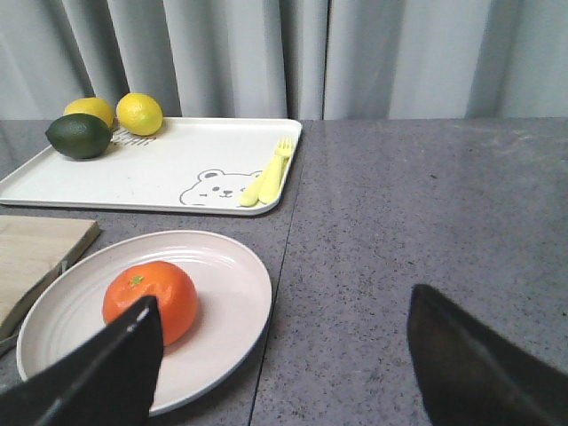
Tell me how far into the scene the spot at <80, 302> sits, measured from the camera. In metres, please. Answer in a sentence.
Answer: From where the picture was taken, the spot at <80, 302> is about 0.391 metres away.
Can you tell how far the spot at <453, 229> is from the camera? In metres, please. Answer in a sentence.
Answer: The camera's distance to the spot at <453, 229> comes out to 0.458 metres.
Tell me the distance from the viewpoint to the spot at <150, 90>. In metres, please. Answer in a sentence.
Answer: The depth of the spot at <150, 90> is 0.778 metres.
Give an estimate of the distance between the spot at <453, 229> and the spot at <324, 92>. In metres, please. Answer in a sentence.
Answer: Going straight from the spot at <453, 229> to the spot at <324, 92> covers 0.352 metres.
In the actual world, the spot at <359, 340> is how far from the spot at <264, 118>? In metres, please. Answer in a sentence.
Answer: Measured point to point, the spot at <359, 340> and the spot at <264, 118> are 0.487 metres apart.
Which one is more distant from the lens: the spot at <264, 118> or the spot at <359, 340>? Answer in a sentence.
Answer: Checking the spot at <264, 118> against the spot at <359, 340>, the farther from the camera turns out to be the spot at <264, 118>.
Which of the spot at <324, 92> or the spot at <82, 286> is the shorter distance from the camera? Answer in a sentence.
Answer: Of the two, the spot at <324, 92> and the spot at <82, 286>, the one nearest the camera is the spot at <82, 286>.
